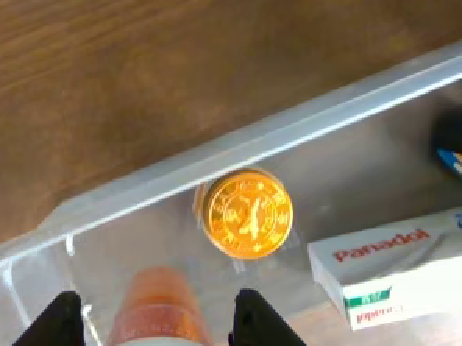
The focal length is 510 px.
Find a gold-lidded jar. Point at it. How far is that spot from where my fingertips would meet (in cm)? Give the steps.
Where the fingertips would meet: at (159, 317), depth ≈ 9.5 cm
Gold-lidded jar: at (244, 208), depth ≈ 22.4 cm
Forward = object depth - fingertip depth = 22.4 - 9.5 = 12.9 cm
Right of the fingertips ≈ 3.6 cm
Down from the fingertips ≈ -0.3 cm
Total distance = √(forward² + right² + down²) = √(12.9² + 3.6² + (-0.3)²) = 13.4 cm
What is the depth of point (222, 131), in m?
0.277
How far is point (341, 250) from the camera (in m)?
0.261
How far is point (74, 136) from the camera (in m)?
0.277
